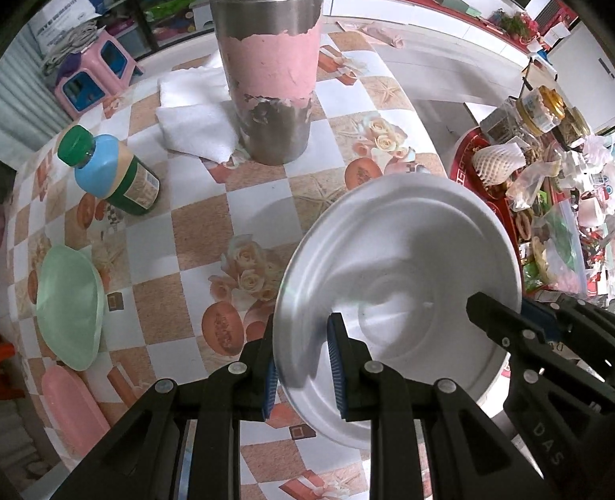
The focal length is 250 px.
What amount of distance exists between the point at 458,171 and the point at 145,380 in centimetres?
67.6

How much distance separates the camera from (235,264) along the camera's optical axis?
0.714 ft

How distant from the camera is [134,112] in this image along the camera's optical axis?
23.4 cm

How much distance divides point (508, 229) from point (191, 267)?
598 millimetres

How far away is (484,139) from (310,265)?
0.68 meters

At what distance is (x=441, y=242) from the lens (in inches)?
5.11

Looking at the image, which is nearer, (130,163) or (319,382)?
(319,382)

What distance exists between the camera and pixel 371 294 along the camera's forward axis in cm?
14.1

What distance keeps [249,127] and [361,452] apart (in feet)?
1.11

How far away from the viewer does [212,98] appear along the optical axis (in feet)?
0.72

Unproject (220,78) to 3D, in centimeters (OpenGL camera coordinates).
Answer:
(-10.2, 20.4, -22.4)

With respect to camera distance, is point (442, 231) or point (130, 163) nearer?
point (442, 231)

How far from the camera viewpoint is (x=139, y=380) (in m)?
0.19

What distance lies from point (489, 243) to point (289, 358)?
118mm

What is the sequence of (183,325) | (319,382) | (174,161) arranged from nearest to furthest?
(319,382), (183,325), (174,161)

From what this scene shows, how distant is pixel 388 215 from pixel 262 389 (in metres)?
0.10

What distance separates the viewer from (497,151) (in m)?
0.38

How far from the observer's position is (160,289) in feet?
0.68

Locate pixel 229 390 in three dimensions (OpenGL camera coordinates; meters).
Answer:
(-0.024, -0.044, -0.064)

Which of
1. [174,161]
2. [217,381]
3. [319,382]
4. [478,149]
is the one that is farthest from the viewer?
[478,149]

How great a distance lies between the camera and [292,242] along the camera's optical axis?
0.737 ft

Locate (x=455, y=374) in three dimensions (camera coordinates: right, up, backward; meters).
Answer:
(0.093, -0.076, -0.117)

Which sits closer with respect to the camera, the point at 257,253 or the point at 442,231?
the point at 442,231
